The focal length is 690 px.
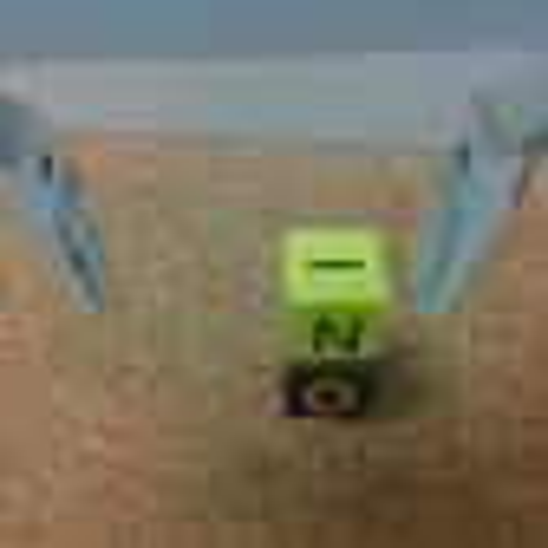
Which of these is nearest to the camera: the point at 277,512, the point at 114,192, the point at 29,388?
the point at 277,512

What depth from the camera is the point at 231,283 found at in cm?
32.3

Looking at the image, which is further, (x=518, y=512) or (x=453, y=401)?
(x=453, y=401)

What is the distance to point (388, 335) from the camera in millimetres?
306

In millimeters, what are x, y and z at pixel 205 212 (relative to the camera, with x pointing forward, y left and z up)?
(353, 39, 32)

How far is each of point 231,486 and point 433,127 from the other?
232 millimetres

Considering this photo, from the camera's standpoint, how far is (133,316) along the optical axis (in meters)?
0.308

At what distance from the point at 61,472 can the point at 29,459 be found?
0.046 ft

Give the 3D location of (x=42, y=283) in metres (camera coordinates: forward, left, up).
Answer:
(0.319, 0.110, -0.004)

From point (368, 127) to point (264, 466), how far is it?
20.8 cm

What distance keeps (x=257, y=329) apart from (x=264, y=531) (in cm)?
8.9

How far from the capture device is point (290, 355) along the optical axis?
0.250 m

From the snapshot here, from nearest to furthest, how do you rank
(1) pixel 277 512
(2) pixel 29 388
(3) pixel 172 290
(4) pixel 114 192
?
1. (1) pixel 277 512
2. (2) pixel 29 388
3. (3) pixel 172 290
4. (4) pixel 114 192

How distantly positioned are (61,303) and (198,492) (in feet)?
0.363

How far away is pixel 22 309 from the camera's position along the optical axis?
12.14 inches

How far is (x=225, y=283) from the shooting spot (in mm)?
323

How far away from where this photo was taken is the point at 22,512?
251 millimetres

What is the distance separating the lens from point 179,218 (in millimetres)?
349

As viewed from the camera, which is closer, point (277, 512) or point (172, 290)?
point (277, 512)

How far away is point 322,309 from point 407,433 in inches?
3.07

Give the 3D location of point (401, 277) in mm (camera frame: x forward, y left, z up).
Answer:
(328, -58, -1)

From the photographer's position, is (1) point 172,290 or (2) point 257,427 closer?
(2) point 257,427

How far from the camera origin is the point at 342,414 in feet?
0.907
